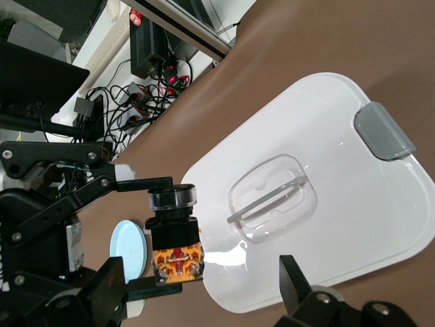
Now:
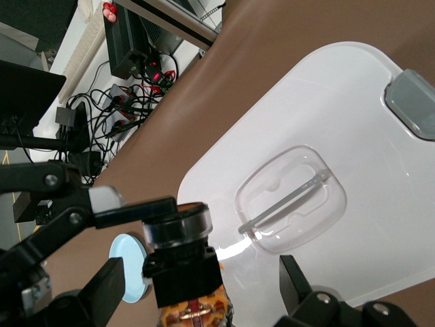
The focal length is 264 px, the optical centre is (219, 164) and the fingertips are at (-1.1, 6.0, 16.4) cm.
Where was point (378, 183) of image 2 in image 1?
[343, 191]
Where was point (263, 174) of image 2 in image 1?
[253, 175]
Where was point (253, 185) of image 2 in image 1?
[244, 184]
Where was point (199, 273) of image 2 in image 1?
[183, 230]
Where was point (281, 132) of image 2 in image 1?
[271, 141]
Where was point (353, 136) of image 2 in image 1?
[327, 151]
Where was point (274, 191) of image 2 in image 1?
[260, 190]
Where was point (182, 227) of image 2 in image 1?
[175, 197]
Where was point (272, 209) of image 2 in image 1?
[256, 203]
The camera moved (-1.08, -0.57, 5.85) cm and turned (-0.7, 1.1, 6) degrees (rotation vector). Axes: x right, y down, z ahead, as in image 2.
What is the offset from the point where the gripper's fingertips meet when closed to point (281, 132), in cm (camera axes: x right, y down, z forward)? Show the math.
Match in image 1: (271, 141)
Lens distortion: small
Without the rotation = (271, 141) rotated by (0.7, -1.1, -6) degrees = (263, 133)
Disparity in x = 263 - 281 = -18 px
Pixels from centre = 263 - 219 = 44 px
Depth = (focal length · move right - pixels from centre · move ahead) / disparity = (264 · (-1.08) - 44 · 5.85) / (-18) = (-285.12 - 257.4) / (-18) = -542.52 / (-18) = 30.1 cm
Right of the camera = (x - centre x) · depth / focal length = (281 - 219) · 30.1 / 264 = 7.1 cm
Down from the camera = (y - centre y) · depth / focal length = (132 - 164) · 30.1 / 264 = -3.6 cm
From the fingertips = (right, down, depth) - fingertips = (7.1, -3.6, 30.1) - (-1.1, 6.0, 16.4) = (8.2, -9.6, 13.7) cm
Between the fingers? no
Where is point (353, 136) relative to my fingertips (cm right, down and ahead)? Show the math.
Match in image 1: (327, 151)
Lens distortion: small
Without the rotation = (327, 151) rotated by (0.7, -1.1, -6) degrees = (319, 137)
Disparity in x = 319 - 353 = -34 px
Pixels from centre = 319 - 219 = 100 px
Depth = (focal length · move right - pixels from centre · move ahead) / disparity = (264 · (-1.08) - 100 · 5.85) / (-34) = (-285.12 - 585) / (-34) = -870.12 / (-34) = 25.6 cm
Right of the camera ≈ 13.2 cm
Down from the camera ≈ -2.7 cm
From the fingertips = (right, down, depth) - fingertips = (13.2, -2.7, 25.6) - (-1.1, 6.0, 16.4) = (14.3, -8.7, 9.2) cm
Between the fingers? no
